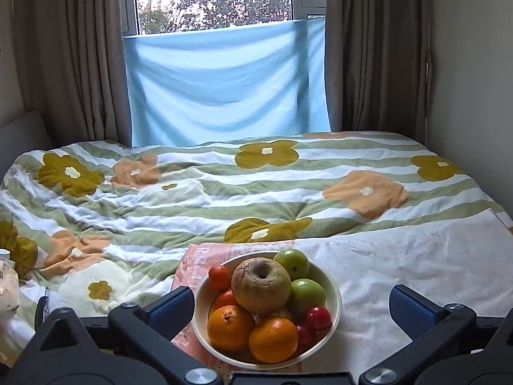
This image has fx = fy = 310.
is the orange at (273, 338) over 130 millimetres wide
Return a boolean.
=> False
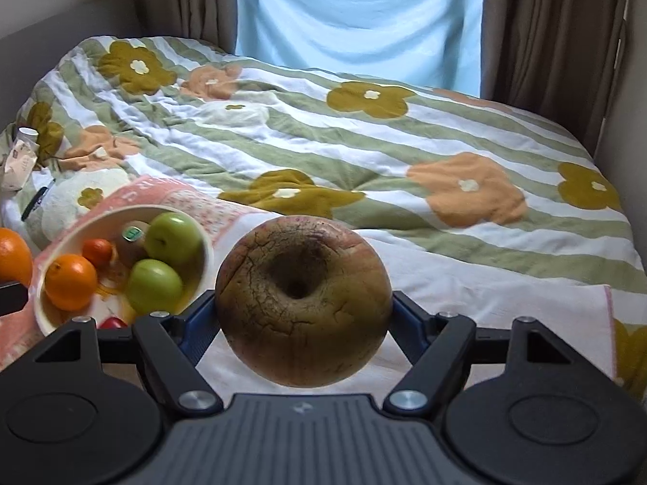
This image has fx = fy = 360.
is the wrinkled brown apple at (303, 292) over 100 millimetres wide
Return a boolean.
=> False
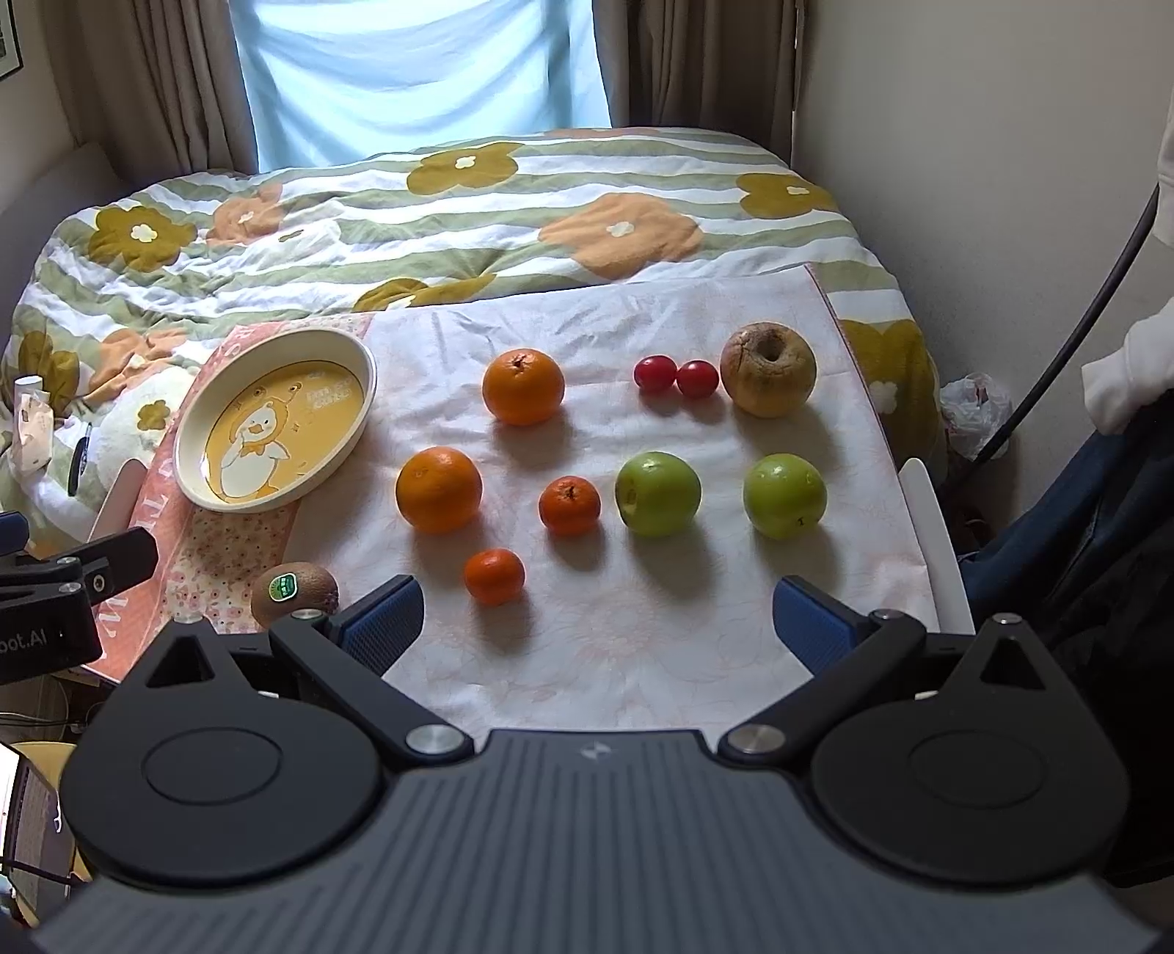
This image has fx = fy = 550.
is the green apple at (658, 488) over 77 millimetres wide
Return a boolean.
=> False
